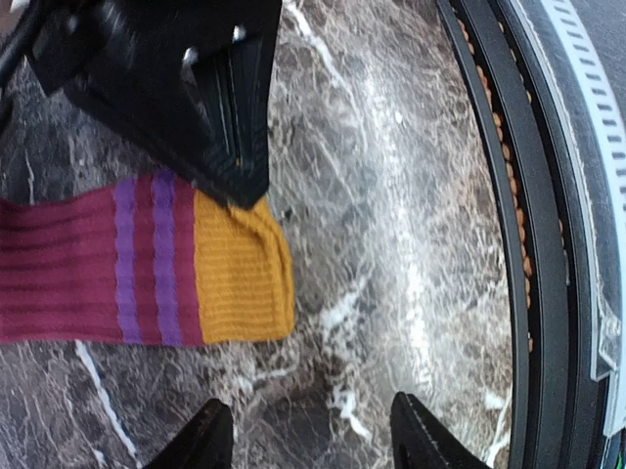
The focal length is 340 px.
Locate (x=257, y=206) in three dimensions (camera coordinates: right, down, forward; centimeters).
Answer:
(-1.8, -1.1, 12.9)

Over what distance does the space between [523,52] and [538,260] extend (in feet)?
0.398

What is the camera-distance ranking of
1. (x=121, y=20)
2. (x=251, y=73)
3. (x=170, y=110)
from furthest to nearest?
(x=251, y=73)
(x=170, y=110)
(x=121, y=20)

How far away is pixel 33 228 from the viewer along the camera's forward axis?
131 mm

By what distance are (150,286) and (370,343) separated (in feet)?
0.315

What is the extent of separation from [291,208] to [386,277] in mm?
49

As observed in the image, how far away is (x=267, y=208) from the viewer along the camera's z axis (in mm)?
132

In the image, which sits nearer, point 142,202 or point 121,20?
point 121,20

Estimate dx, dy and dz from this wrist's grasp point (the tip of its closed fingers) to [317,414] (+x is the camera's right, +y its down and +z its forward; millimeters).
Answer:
(3, 25, 41)

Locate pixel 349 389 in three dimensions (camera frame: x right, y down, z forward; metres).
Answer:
(0.019, 0.067, 0.134)

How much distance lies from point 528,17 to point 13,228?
32.3 centimetres

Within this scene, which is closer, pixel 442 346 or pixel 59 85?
pixel 59 85

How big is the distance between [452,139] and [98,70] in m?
0.144

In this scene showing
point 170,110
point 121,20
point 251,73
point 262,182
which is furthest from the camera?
point 262,182

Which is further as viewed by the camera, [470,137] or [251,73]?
[470,137]

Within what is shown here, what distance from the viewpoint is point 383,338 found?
136 millimetres

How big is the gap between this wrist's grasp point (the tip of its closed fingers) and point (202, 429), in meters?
0.036

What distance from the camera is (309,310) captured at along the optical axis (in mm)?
137

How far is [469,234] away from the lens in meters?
0.140

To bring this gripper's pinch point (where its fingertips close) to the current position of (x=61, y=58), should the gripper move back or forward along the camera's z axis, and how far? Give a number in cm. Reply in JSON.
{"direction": "back", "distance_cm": 2.4}

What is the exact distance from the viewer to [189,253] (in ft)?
0.429

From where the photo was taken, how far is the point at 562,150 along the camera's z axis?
5.61 inches

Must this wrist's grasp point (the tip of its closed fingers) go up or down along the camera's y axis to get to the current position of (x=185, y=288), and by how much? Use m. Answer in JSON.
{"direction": "up", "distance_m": 0.032}

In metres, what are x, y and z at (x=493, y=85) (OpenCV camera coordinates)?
(0.100, -0.080, 0.146)

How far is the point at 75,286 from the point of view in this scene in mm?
131

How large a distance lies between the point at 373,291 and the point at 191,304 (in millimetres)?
75

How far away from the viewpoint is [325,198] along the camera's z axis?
14.1cm
